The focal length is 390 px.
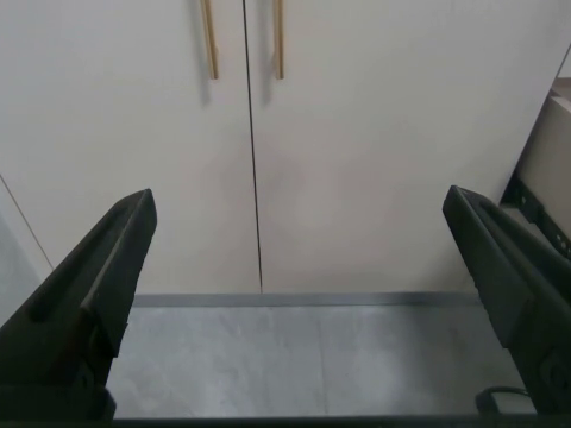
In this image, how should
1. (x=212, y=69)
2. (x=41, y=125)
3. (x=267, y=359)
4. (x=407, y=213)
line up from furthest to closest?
(x=267, y=359), (x=407, y=213), (x=41, y=125), (x=212, y=69)

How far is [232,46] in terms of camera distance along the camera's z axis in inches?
19.06

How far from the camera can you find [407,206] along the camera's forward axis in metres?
0.662

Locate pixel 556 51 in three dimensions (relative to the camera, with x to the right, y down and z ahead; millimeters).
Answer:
(339, -203, 503)

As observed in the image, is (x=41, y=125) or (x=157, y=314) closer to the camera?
(x=41, y=125)

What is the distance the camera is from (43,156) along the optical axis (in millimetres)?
576

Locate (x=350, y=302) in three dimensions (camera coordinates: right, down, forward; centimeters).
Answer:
(14.9, 20.6, 91.6)

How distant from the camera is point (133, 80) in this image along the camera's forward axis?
1.662 feet

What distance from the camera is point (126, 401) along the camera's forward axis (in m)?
0.763

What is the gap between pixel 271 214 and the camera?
667 mm

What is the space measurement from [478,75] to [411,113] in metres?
0.094

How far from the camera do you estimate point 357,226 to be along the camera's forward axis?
69.1 centimetres

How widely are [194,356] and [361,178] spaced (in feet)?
1.716

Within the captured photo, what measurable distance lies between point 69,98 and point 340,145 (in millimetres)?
380

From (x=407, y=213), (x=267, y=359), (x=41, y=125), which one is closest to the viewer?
(x=41, y=125)

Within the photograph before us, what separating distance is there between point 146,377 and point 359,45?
28.85 inches

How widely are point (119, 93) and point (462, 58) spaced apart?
1.462 feet

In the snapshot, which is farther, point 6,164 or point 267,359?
point 267,359

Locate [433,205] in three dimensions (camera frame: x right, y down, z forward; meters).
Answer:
(0.245, -0.015, 0.661)

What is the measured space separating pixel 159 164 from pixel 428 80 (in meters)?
0.397

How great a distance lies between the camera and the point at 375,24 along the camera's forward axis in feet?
1.551

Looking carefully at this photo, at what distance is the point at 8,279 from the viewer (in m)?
0.669

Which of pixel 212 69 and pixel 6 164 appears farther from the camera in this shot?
pixel 6 164
